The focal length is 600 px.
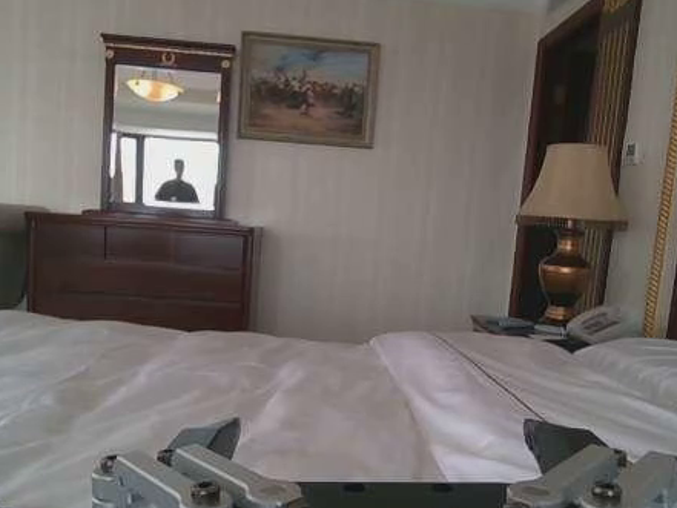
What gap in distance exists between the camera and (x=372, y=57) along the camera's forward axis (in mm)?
3620

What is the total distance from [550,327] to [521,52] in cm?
205.1

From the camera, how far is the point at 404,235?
369.6 centimetres

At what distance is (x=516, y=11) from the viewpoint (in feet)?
11.964

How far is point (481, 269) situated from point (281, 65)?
5.624ft

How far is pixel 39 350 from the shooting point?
128.7 centimetres

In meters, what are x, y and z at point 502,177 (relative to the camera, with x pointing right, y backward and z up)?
(1.011, -3.704, 0.469)

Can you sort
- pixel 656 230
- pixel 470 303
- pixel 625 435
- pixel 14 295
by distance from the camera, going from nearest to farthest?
pixel 625 435 → pixel 656 230 → pixel 14 295 → pixel 470 303

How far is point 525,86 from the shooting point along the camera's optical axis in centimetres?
367.8

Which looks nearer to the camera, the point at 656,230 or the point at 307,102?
the point at 656,230

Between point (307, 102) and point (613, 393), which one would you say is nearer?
point (613, 393)

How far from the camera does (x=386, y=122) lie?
11.986 ft

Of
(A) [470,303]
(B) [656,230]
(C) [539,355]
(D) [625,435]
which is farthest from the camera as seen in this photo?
(A) [470,303]

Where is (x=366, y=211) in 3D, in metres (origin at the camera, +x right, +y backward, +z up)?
(0.170, -3.678, 0.256)

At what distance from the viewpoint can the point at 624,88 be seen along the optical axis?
2.508 metres

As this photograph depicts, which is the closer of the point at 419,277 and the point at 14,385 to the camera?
the point at 14,385

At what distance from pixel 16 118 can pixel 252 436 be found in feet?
10.996

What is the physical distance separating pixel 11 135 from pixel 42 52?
507 mm

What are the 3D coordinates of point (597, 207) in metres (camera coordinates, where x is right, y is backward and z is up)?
(0.980, -2.252, 0.173)

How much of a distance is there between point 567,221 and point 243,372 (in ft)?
5.105

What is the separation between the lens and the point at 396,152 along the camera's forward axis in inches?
144.35

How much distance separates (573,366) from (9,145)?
3425mm

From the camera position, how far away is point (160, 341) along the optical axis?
149.9 centimetres
